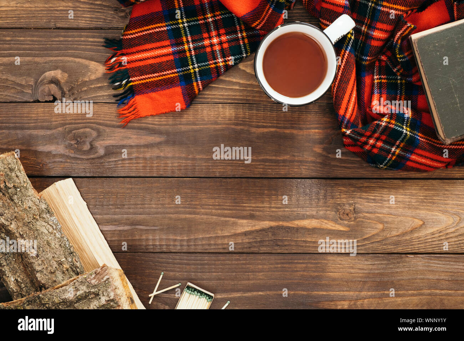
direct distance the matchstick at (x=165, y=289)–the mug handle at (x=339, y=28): 37.2cm.
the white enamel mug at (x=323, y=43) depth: 42.9cm.
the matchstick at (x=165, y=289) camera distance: 49.5cm.
